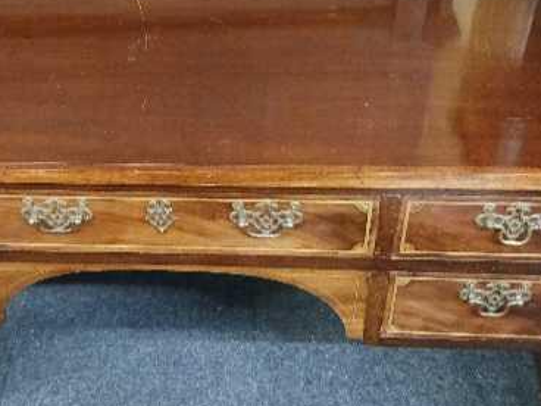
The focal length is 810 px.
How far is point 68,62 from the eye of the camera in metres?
1.05

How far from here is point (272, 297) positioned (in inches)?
67.9

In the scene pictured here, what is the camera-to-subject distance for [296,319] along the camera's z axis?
1682mm

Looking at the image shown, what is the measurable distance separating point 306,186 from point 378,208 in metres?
0.10

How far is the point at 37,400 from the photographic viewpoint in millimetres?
1512

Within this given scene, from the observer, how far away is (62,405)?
1.51 m

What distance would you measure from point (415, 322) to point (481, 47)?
37 centimetres

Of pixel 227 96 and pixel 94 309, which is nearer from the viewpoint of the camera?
pixel 227 96

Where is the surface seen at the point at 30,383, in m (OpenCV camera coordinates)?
(-0.47, 0.35, 1.54)

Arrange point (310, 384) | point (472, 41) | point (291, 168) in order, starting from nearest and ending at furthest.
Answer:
1. point (291, 168)
2. point (472, 41)
3. point (310, 384)

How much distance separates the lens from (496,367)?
161 centimetres

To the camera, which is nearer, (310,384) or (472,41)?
(472,41)

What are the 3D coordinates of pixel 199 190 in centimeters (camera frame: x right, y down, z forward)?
(-8, -1, 94)

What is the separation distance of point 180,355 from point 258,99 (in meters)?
0.77

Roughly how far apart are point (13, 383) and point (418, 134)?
1.00 m

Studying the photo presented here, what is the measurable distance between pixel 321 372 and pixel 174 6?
30.7 inches

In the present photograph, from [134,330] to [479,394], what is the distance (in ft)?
2.26

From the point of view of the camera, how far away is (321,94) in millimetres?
1003

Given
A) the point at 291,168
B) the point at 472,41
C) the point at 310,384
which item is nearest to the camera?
the point at 291,168

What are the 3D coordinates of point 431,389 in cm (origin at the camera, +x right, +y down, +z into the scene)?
(31, 36, 157)

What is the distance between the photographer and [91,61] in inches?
41.5

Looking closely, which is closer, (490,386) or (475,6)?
(475,6)

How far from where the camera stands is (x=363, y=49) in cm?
108
